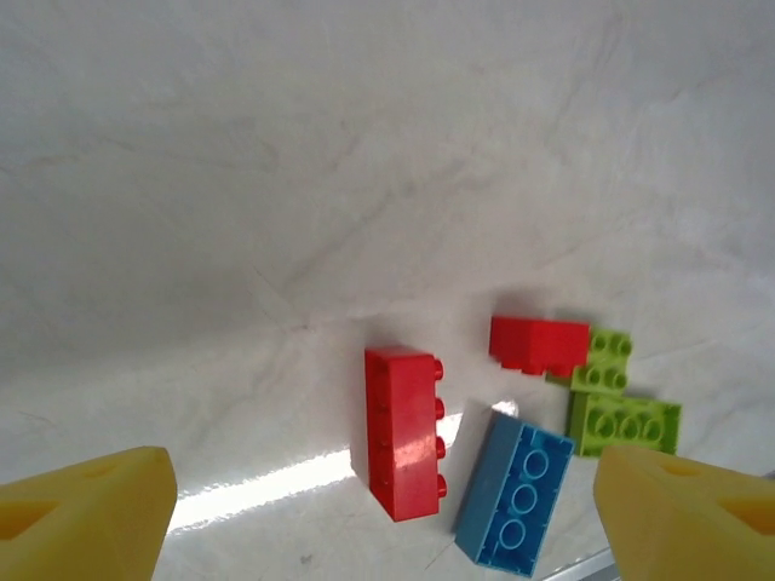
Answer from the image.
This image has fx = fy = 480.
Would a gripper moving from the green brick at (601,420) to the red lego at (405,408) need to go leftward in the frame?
yes
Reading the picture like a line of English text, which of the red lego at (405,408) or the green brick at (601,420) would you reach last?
the green brick
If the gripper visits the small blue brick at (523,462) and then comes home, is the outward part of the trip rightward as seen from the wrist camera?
yes
